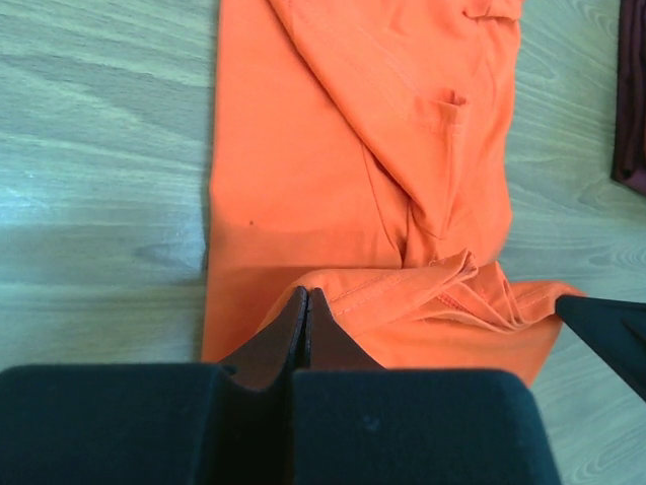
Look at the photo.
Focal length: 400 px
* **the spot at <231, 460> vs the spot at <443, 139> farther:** spot at <443, 139>
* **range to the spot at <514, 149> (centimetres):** 32
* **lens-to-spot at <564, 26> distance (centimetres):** 36
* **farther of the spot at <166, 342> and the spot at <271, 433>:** spot at <166, 342>
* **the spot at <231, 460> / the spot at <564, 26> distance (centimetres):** 45
